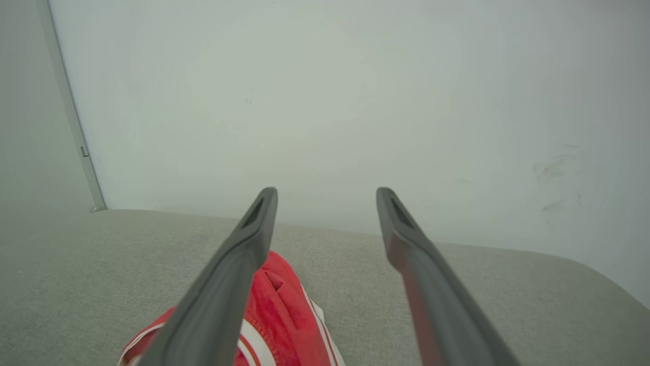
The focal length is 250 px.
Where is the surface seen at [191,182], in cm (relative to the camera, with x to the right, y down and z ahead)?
(-41.2, 0.9, 77.3)

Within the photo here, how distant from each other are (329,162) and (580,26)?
59.3 cm

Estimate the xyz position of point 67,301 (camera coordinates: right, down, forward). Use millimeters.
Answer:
(-331, 158, 301)

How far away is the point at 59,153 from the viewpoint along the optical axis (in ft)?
2.509

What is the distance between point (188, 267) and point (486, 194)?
0.640 meters

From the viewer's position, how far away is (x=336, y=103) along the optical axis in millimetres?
610

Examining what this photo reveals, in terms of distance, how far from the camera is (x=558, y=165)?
0.537 metres

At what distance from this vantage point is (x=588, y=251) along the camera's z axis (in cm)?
56.7

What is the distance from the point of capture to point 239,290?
0.233 feet

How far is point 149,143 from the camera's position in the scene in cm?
76.8

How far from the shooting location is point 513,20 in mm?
486

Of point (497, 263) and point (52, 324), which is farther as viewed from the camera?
point (497, 263)

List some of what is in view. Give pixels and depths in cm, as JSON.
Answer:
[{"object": "garment", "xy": [273, 315], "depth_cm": 21.8}]

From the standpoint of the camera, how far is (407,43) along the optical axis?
1.778 ft

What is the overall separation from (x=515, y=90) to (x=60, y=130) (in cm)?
128.6

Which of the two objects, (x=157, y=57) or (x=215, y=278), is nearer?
(x=215, y=278)

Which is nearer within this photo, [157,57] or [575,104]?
[575,104]

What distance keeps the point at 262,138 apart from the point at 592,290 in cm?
70.7
